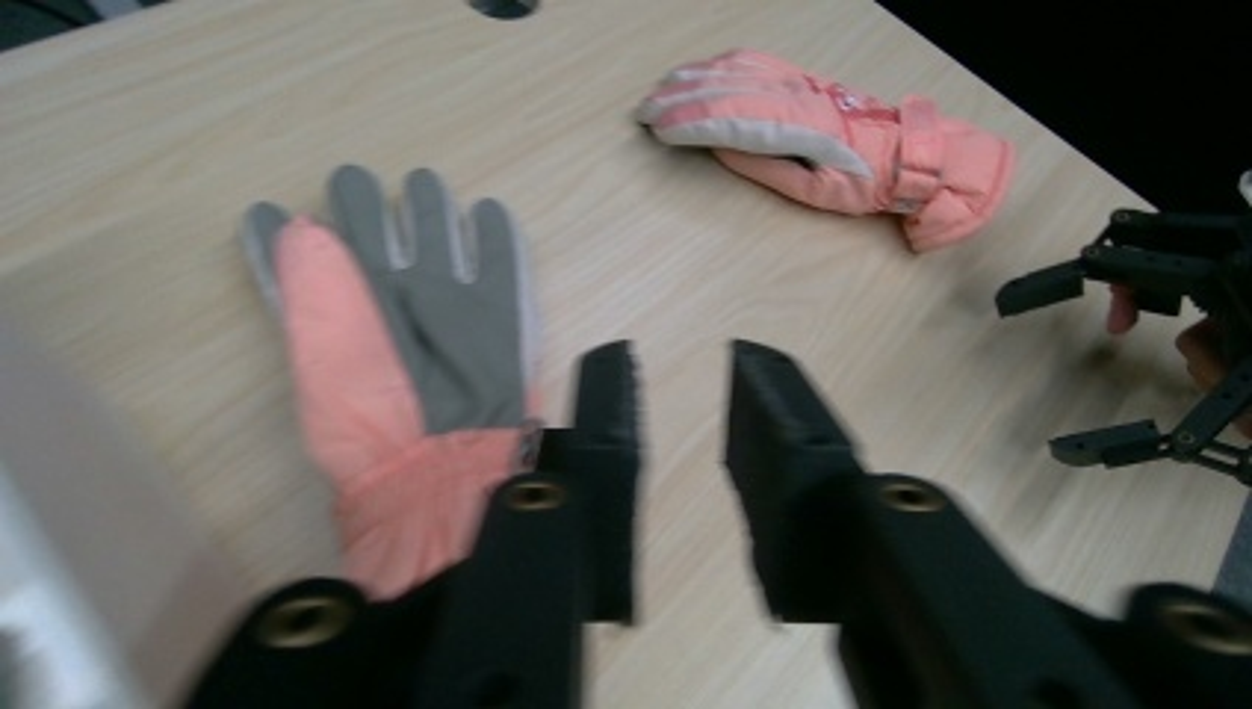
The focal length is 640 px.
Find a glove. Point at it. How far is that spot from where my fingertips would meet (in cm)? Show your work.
Where the fingertips would meet: pixel (680, 397), depth ≈ 11.4 cm
Glove: pixel (857, 155), depth ≈ 34.6 cm
Forward = object depth - fingertip depth = 34.6 - 11.4 = 23.2 cm
Right of the fingertips ≈ 11.6 cm
Down from the fingertips ≈ -11.6 cm
Distance = √(forward² + right² + down²) = √(23.2² + 11.6² + (-11.6)²) = 28.4 cm
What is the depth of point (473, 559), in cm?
6.2
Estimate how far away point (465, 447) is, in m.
0.240
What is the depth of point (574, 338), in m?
0.307
